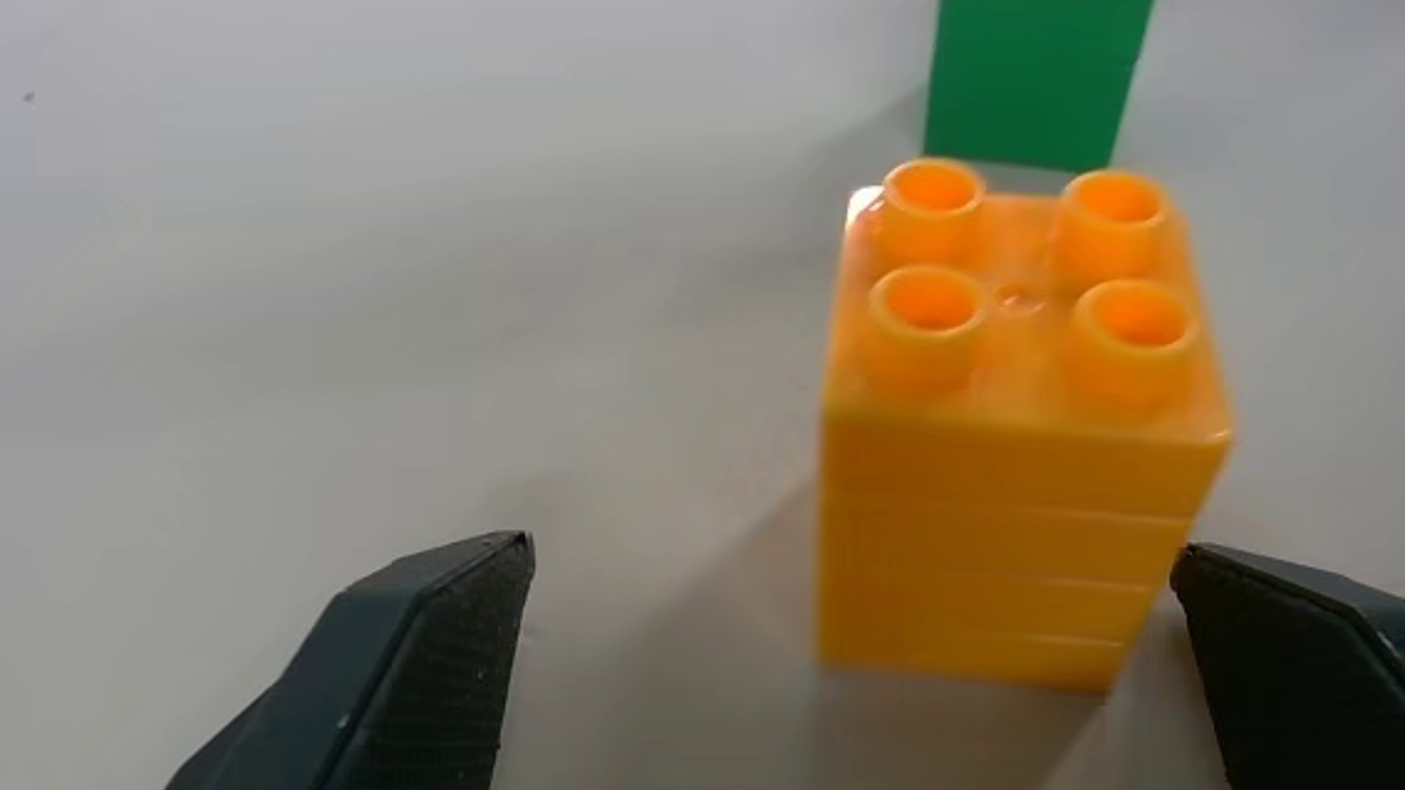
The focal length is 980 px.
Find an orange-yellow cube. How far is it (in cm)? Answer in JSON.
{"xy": [1027, 427], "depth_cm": 7.7}
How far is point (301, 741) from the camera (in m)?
0.06
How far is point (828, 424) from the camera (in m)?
0.08
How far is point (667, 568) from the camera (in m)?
0.11
